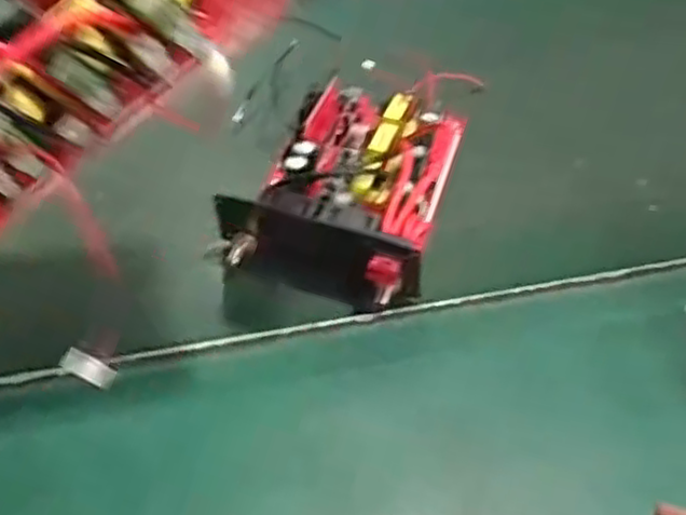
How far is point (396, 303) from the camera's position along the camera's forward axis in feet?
1.594

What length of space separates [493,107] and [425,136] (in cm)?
38.5

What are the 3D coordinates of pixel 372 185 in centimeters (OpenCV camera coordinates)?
(2.1, -5.1, 52.6)

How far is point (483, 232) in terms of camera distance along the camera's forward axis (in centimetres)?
93.5

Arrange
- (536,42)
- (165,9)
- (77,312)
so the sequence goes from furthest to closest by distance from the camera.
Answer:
(536,42), (77,312), (165,9)

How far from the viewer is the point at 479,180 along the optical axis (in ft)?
3.102

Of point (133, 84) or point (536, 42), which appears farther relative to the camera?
point (536, 42)

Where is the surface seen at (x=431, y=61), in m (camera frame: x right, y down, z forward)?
(0.114, -0.252, 0.965)

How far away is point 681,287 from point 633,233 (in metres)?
0.345

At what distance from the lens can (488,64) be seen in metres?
0.944

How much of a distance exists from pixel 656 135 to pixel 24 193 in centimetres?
71.7

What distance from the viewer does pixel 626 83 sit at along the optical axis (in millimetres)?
868

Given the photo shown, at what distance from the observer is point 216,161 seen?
60.6 cm

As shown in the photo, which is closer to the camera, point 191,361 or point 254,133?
point 191,361

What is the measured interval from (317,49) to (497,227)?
15.26 inches

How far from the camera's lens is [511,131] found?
3.062 feet

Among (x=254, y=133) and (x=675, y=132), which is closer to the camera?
(x=254, y=133)

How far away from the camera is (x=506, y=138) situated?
0.937 meters

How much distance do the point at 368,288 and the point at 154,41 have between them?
22.5 cm

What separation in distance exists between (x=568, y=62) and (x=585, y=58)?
0.061 ft

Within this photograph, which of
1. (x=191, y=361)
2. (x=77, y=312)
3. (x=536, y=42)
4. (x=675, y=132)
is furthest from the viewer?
(x=536, y=42)

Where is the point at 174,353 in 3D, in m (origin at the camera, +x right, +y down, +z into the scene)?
(-0.101, 0.058, 0.446)

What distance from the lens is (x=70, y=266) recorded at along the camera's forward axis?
580 millimetres
